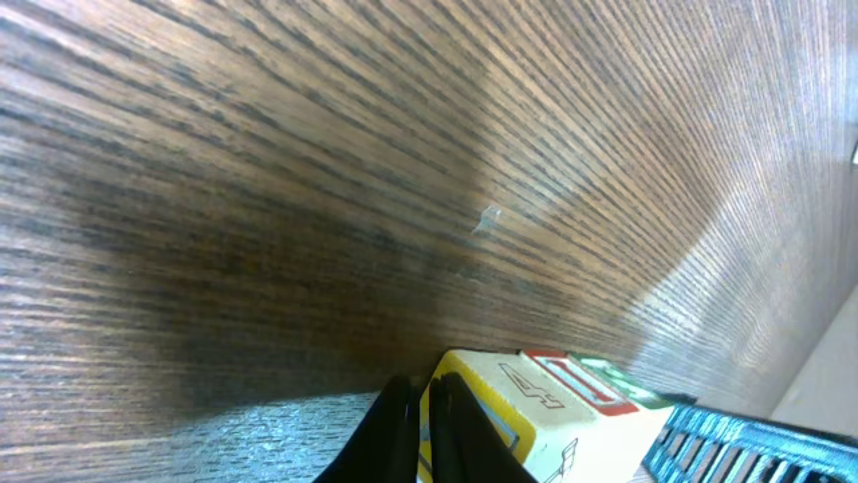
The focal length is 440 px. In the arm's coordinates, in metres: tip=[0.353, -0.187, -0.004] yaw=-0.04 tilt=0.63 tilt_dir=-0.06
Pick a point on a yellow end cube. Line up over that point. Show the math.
Yellow end cube: pixel (503, 401)
Going straight down, the gripper lands at: (402, 370)
Gap right in the picture ≈ 0.012 m
Gap up in the picture ≈ 0.000 m
Picture right, in the arm's axes = (cos(yaw), sin(yaw)) = (cos(-0.04), sin(-0.04)) = (0.999, -0.040)
Picture up, in the arm's axes = (-sin(yaw), cos(yaw)) = (0.040, 0.999)
Move = gap right · picture right + gap up · picture up = 0.012 · (0.999, -0.040) + 0.000 · (0.040, 0.999) = (0.012, 0.000) m
Goal = tip + move = (0.353, -0.187) + (0.012, 0.000) = (0.365, -0.187) m
Length of the move = √(0.012² + 0.000²) = 0.012 m
Lined up before the move (within 0.02 m)? 0.012 < 0.02, so yes
